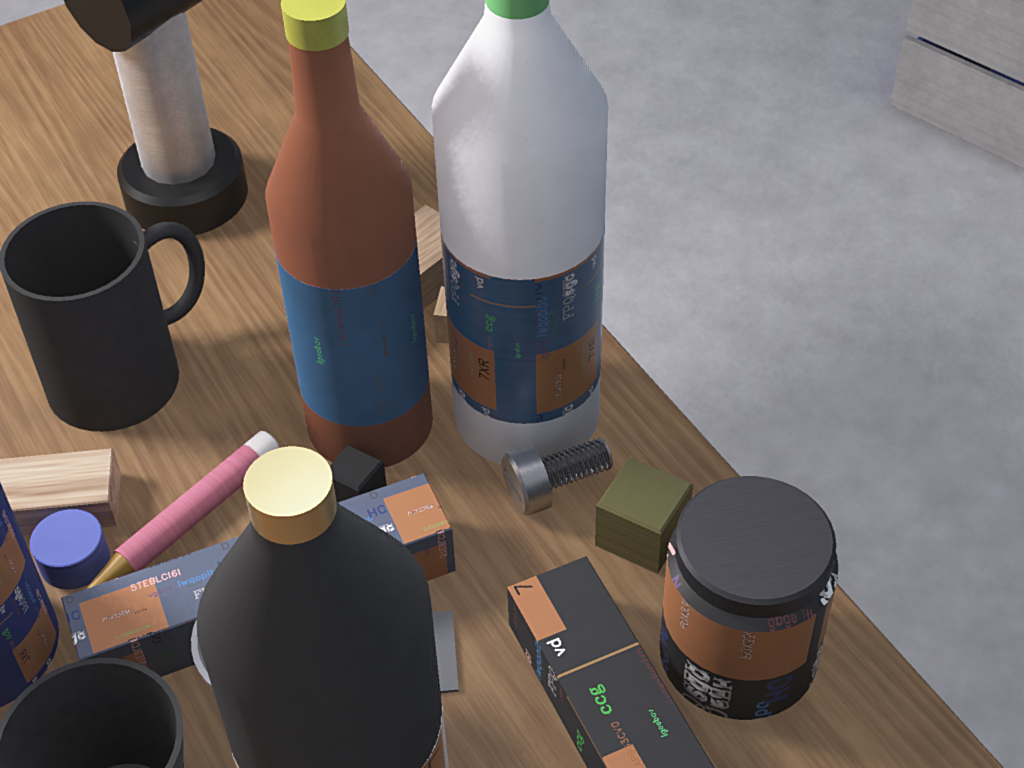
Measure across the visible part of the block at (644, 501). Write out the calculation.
Real size ≈ 5.2 cm
Edge pixels: (621, 556), (658, 469)
Size in the image = √((658 - 621)² + (556 - 469)²) = 95 px
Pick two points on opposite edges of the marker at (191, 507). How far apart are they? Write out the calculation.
Real size ≈ 13.0 cm
Edge pixels: (99, 583), (274, 440)
Size in the image = √((274 - 99)² + (583 - 440)²) = 226 px
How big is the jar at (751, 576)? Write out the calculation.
Real size ≈ 12.7 cm
Edge pixels: (737, 719), (761, 477)
Size in the image = √((761 - 737)² + (719 - 477)²) = 243 px
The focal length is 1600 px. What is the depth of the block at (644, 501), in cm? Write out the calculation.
Distance = focal length × real size / size in the image = 1600 × 5.2 / 95 = 87.6 cm
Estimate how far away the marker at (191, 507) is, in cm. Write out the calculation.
Distance = focal length × real size / size in the image = 1600 × 13.0 / 226 = 92.0 cm
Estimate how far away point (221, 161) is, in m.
1.078
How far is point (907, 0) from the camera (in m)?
2.570
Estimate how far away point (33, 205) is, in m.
1.105
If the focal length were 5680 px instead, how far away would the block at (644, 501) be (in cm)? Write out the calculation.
Distance = focal length × real size / size in the image = 5680 × 5.2 / 95 = 310.9 cm
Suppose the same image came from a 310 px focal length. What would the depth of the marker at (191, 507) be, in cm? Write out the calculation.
Distance = focal length × real size / size in the image = 310 × 13.0 / 226 = 17.8 cm
